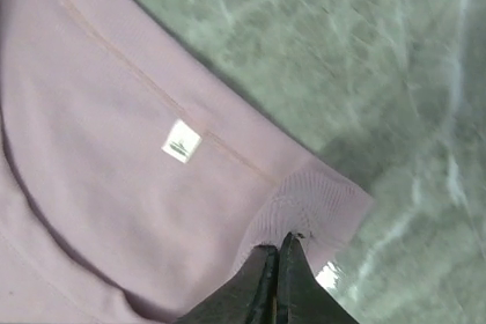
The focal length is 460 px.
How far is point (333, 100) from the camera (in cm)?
18.7
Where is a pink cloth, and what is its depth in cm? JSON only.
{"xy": [59, 218], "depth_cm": 21.0}
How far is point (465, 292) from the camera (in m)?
0.202
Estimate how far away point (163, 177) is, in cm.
20.1
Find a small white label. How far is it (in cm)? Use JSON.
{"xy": [183, 141], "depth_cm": 19.6}
